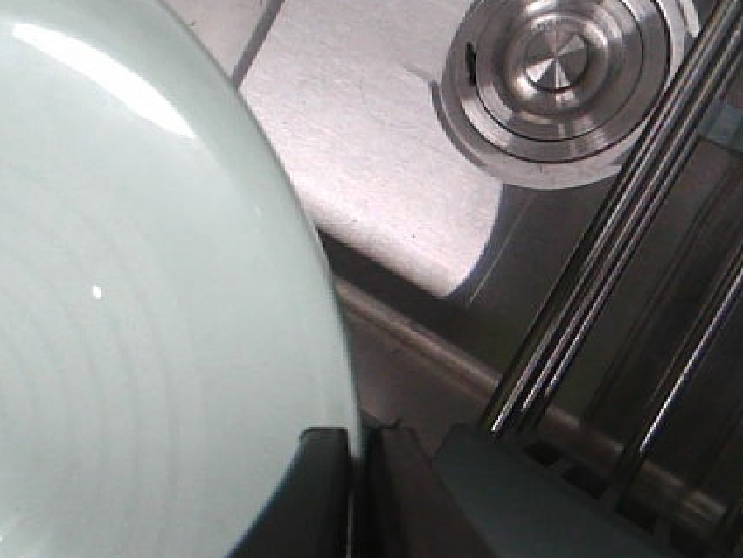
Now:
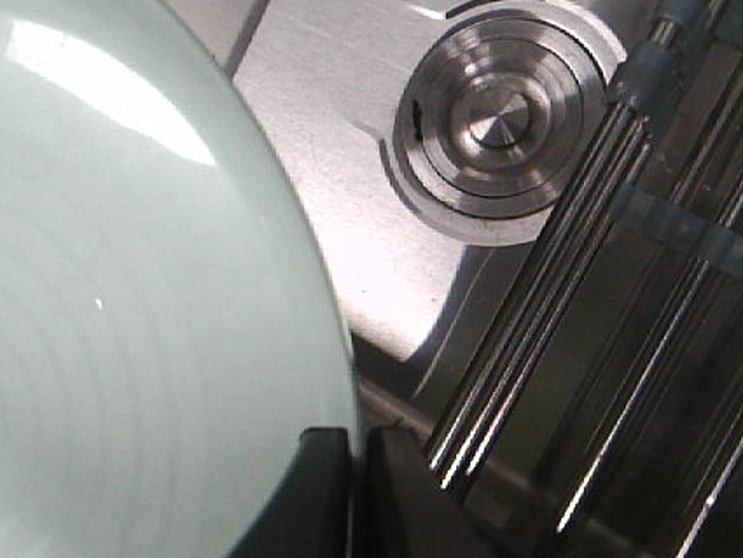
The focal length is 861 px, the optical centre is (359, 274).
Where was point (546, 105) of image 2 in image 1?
[604, 47]
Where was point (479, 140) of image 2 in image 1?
[535, 83]
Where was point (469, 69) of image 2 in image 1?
[526, 10]
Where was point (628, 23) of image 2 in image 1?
out of view
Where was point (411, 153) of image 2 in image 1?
[464, 96]
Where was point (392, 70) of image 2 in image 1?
[444, 13]
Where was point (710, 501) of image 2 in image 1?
out of view
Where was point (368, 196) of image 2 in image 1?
[419, 140]
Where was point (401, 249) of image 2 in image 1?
[453, 193]
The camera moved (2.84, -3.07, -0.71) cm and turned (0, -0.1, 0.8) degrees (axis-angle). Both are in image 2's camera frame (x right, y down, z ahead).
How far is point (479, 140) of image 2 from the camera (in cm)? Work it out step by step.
In image 1: (535, 83)
Lens distortion: small
Without the rotation = (535, 83) rotated by (0, 0.1, -0.8) degrees = (534, 80)
Shift in y = 80 - 140 = -60 px
Pixels from centre = 80 - 274 = -194 px
Depth = (focal length * move down - pixels from centre * move ahead) / shift = (861 * (-3.07) - (-194) * (-0.71)) / (-60) = (-2643.27 - 137.74) / (-60) = -2781.01 / (-60) = 46.4 cm
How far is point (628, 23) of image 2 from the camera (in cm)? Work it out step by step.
In image 1: out of view, so can't triangulate
Depth: about 45.4 cm
